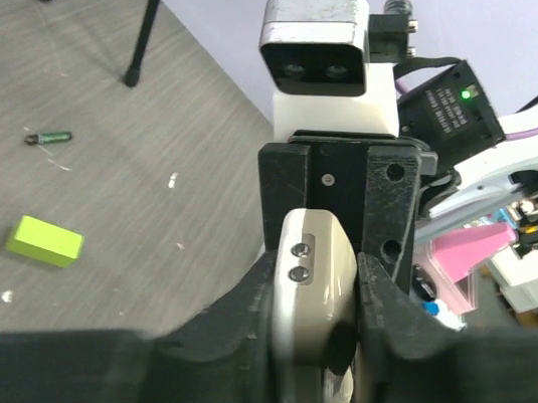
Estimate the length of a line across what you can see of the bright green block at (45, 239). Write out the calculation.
Physical size ≈ 3.4 cm
Opposite edges: (38, 260), (51, 223)
Size in the image = √((51 - 38)² + (260 - 223)²) = 39 px
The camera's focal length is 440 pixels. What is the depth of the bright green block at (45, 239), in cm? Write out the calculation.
Depth = focal length × physical size / size in the image = 440 × 3.4 / 39 = 38.4 cm
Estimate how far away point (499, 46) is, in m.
0.692
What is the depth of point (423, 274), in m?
0.938
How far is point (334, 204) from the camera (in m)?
0.199
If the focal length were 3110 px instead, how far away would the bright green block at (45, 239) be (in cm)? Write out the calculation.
Depth = focal length × physical size / size in the image = 3110 × 3.4 / 39 = 271.1 cm
